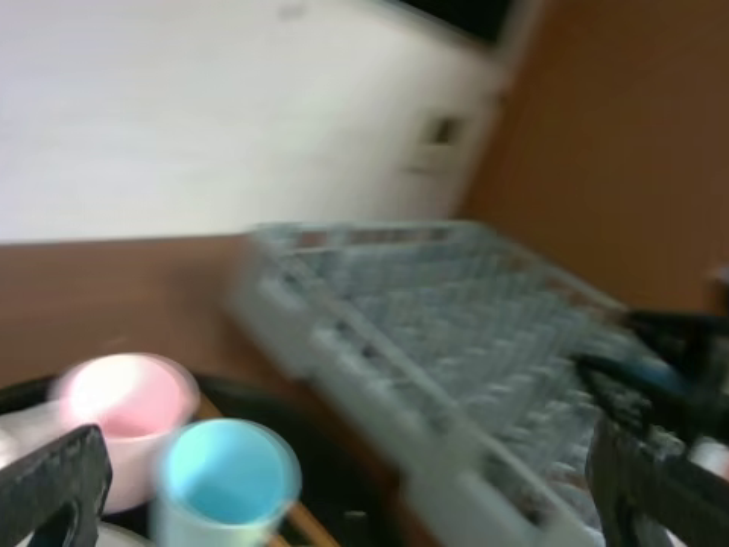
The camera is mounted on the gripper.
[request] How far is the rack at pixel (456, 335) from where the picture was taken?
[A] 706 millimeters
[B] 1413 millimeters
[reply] A
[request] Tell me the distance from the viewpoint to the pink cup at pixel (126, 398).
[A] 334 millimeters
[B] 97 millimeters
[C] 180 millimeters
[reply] A
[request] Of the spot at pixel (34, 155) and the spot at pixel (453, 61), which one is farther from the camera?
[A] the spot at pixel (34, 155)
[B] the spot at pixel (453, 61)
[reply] B
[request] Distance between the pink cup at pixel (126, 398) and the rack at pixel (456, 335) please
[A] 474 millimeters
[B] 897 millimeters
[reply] A
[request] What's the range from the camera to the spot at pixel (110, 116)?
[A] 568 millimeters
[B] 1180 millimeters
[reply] A
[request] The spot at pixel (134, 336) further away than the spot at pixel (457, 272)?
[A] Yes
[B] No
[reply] B
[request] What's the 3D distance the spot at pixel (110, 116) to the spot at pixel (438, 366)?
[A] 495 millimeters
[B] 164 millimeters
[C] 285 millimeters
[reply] A
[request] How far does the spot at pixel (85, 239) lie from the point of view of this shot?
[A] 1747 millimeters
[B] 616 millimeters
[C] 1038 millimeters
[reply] B
